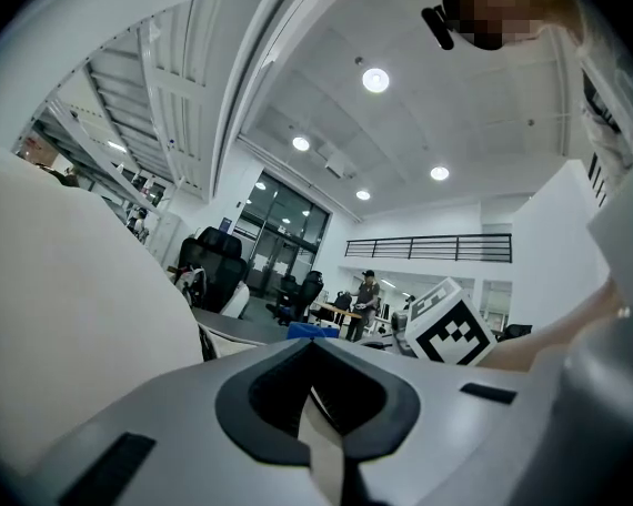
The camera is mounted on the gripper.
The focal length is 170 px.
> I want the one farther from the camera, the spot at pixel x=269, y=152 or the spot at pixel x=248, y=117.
The spot at pixel x=269, y=152.
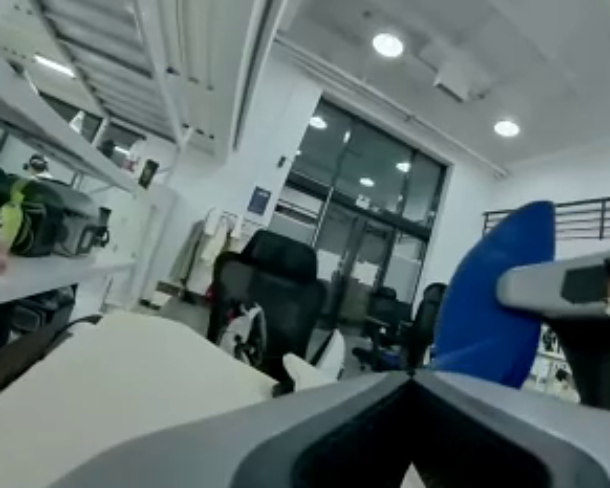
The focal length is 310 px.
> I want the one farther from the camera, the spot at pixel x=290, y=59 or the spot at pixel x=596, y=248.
The spot at pixel x=290, y=59.
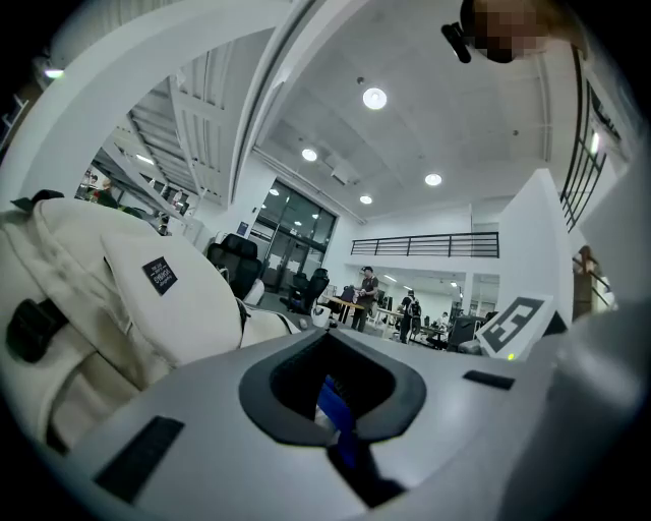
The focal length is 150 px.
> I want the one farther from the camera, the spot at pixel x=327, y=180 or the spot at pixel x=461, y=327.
The spot at pixel x=327, y=180.
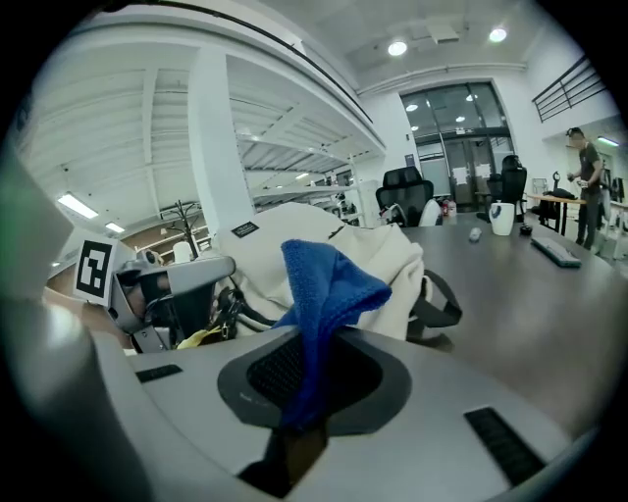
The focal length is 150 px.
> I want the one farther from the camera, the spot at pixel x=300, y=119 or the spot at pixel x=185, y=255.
The spot at pixel x=185, y=255.
